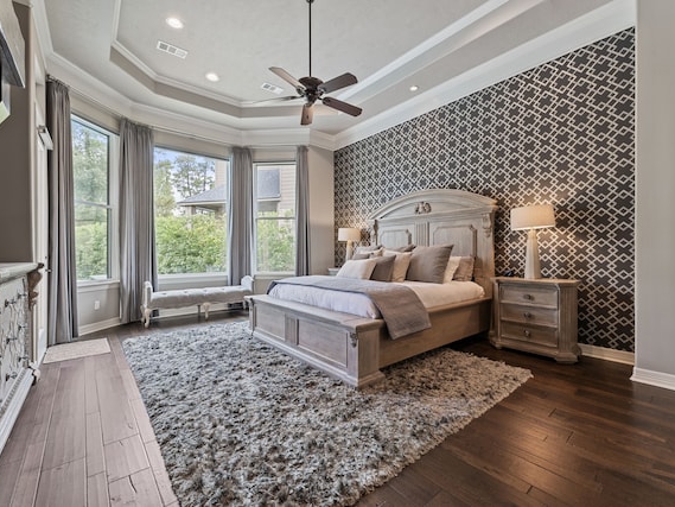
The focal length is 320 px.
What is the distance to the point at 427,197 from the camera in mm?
4445

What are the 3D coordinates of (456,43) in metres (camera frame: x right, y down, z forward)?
(1.29, -2.28, 3.44)

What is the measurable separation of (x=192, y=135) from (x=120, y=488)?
5.21 m

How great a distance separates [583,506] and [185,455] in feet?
5.94

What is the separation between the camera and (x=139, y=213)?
4825 mm

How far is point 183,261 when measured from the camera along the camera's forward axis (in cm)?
552

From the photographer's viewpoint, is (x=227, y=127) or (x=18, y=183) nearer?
(x=18, y=183)

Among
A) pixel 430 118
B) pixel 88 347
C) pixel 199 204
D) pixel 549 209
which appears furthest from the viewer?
pixel 199 204

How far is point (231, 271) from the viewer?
574 cm

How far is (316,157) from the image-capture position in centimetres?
610

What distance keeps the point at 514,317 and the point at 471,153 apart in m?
2.13

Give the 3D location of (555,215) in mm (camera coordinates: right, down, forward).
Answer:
(2301, -400, 3299)

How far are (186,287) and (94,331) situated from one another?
1.41 meters

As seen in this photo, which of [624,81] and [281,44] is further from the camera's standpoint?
[281,44]

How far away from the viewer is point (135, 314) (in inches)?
188

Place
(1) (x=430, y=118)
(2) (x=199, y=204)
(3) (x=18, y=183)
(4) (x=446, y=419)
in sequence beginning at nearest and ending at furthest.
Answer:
1. (4) (x=446, y=419)
2. (3) (x=18, y=183)
3. (1) (x=430, y=118)
4. (2) (x=199, y=204)

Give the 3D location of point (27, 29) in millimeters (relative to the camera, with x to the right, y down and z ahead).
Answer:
(-2439, -1770, 2610)

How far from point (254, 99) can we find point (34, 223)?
3.54m

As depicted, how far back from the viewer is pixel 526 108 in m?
3.52

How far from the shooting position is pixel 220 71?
4331 millimetres

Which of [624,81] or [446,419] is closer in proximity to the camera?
[446,419]

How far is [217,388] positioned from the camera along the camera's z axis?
7.96ft

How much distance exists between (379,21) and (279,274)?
13.7ft
